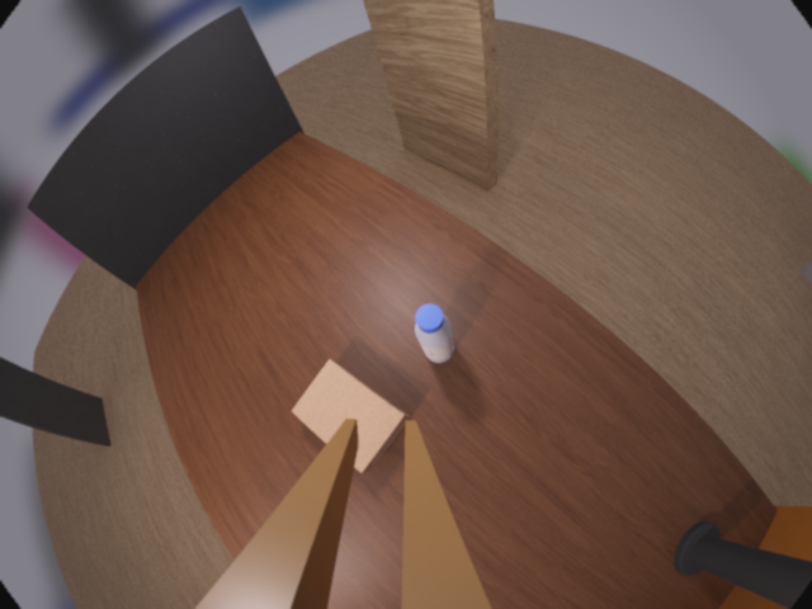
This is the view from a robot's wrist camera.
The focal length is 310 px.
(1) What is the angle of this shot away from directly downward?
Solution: 28 deg
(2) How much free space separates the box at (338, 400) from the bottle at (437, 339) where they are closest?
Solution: 0.082 m
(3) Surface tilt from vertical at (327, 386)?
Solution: 90 deg
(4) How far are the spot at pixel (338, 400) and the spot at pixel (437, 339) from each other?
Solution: 0.159 m
